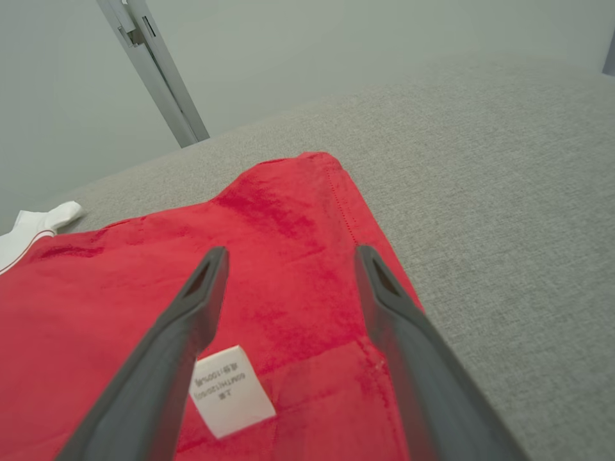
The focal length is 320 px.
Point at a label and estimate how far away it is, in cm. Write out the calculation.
Location: (230, 391)
Edge pixels: (195, 407), (257, 378)
Size in pixels = sqrt((257 - 195)^2 + (407 - 378)^2) = 68 px
Actual size: about 2.6 cm
Depth = focal length * actual size / size in pixels = 320 * 2.6 / 68 = 12.2 cm
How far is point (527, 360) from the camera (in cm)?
12.5
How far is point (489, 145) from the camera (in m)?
0.223
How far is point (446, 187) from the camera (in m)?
0.203
